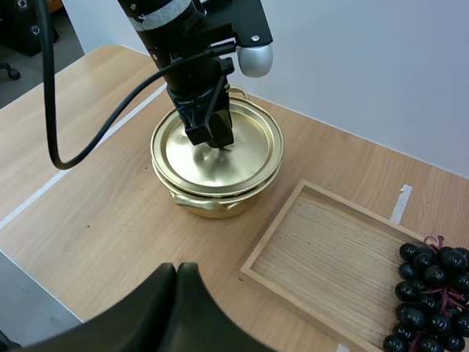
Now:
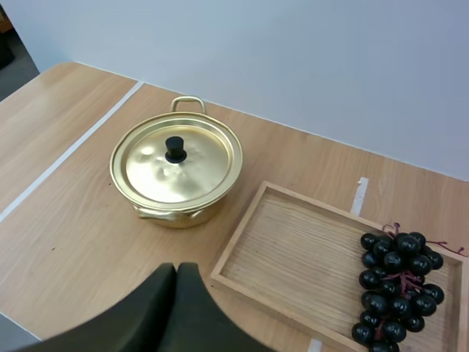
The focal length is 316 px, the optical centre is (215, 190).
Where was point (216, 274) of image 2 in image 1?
[247, 268]
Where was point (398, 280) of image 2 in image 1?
[439, 296]
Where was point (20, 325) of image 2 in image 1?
[54, 296]
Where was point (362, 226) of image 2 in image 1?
[402, 235]
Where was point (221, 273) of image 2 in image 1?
[251, 268]
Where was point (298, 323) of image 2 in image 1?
[327, 327]
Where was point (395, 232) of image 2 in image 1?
[438, 245]
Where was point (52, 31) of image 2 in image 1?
[101, 13]
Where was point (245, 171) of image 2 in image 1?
[282, 167]
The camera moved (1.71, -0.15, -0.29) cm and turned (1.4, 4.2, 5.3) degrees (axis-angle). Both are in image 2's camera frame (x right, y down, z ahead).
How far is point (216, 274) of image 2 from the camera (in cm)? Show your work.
Match in image 1: (247, 268)
Lens distortion: small
Corrected for the turn = (247, 268) rotated by (-1.4, -4.2, -5.3) degrees = (231, 274)
Disparity in x = 231 - 216 = 15 px
Pixels from centre = 231 - 215 = 16 px
Depth = (focal length * move right - pixels from centre * move ahead) / disparity = (316 * 1.71 - 16 * (-0.29)) / 15 = (540.36 - (-4.64)) / 15 = 545 / 15 = 36.3 cm
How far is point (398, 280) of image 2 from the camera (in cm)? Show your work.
Match in image 1: (439, 296)
Lens distortion: small
Corrected for the turn = (439, 296) rotated by (-1.4, -4.2, -5.3) degrees = (416, 280)
Disparity in x = 416 - 398 = 18 px
Pixels from centre = 416 - 215 = 201 px
Depth = (focal length * move right - pixels from centre * move ahead) / disparity = (316 * 1.71 - 201 * (-0.29)) / 18 = (540.36 - (-58.29)) / 18 = 598.65 / 18 = 33.3 cm
